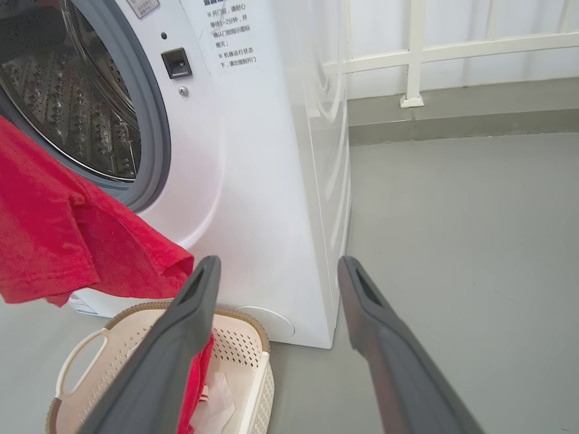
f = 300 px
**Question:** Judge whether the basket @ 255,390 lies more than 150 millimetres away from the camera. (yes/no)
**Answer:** yes

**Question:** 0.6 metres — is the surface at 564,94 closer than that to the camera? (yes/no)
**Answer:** no

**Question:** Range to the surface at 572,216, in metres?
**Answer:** Around 0.693 metres.

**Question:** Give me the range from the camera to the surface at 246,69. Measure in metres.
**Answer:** About 0.241 metres.

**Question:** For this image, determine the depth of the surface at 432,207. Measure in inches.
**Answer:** Close to 31.6 inches.

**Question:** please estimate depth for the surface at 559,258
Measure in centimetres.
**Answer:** It's about 61.1 centimetres away.

